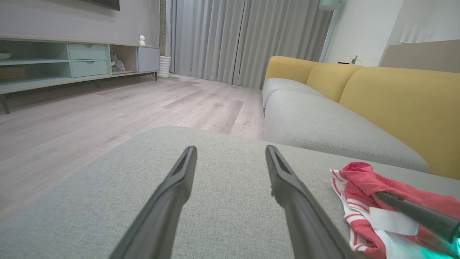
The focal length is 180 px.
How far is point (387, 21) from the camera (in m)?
1.519
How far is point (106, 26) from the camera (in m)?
2.069
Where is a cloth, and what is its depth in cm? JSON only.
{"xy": [357, 182], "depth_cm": 24.9}
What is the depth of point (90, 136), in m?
1.043
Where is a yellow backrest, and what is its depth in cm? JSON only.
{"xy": [406, 99], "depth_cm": 83.4}
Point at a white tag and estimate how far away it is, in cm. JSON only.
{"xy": [390, 221], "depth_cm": 20.4}
